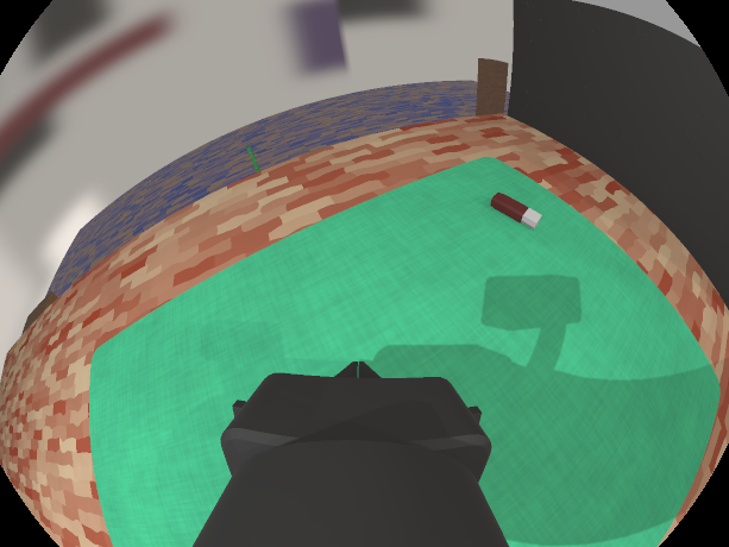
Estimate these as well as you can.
Prompt: Need depth of the surface at <253, 356> from the camera.
1) 27.7 cm 2) 9.0 cm 3) 5.2 cm 4) 15.8 cm
Response: 4

Prompt: Please tell me the depth of the plug at <515, 209> as seen from the camera.
1) 20.0 cm 2) 12.8 cm 3) 5.2 cm 4) 8.1 cm
Response: 1

Prompt: What is the depth value of the surface at <547, 159>?
1) 229.3 cm 2) 56.4 cm 3) 113.7 cm 4) 28.0 cm
Response: 4

Prompt: Camera-wise, the surface at <382, 303> or the surface at <382, 213>, which is closer?
1) the surface at <382, 213> 2) the surface at <382, 303>
Response: 2

